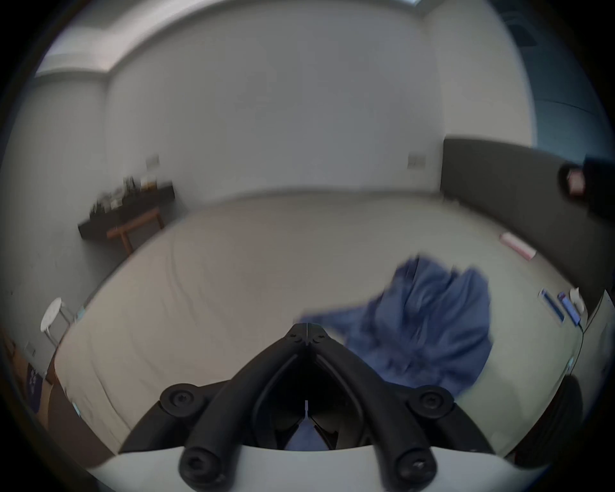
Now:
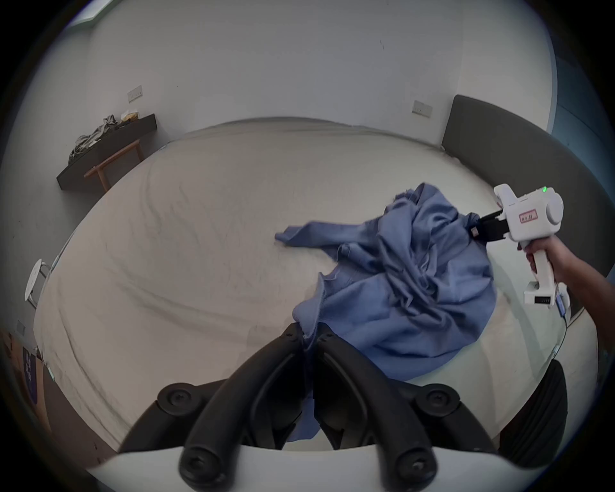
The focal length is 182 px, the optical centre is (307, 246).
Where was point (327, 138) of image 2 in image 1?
[332, 210]
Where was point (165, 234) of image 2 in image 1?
[197, 317]
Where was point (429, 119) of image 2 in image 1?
[424, 168]
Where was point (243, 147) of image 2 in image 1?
[258, 226]
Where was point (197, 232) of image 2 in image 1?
[226, 317]
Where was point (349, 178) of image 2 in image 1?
[354, 256]
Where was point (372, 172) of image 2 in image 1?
[375, 243]
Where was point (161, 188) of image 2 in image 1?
[186, 267]
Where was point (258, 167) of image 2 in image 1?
[273, 250]
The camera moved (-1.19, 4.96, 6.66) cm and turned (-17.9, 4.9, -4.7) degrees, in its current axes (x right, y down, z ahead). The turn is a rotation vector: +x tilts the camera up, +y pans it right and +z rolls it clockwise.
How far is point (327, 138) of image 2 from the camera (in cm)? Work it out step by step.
Same point in image 1: (332, 210)
Lens distortion: too large to triangulate
Estimated depth ≈ 70.8 cm
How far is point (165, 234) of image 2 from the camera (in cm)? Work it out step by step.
Same point in image 1: (197, 317)
Lens distortion: too large to triangulate
Estimated depth ≈ 27.6 cm
